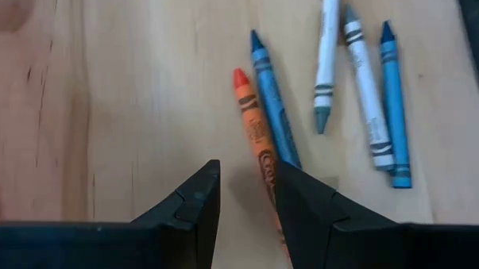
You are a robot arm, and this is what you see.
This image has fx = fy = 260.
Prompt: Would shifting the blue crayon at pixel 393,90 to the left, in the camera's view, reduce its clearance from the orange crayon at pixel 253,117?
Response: Yes

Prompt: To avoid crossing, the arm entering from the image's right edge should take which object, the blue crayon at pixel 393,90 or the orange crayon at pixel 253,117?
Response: The blue crayon

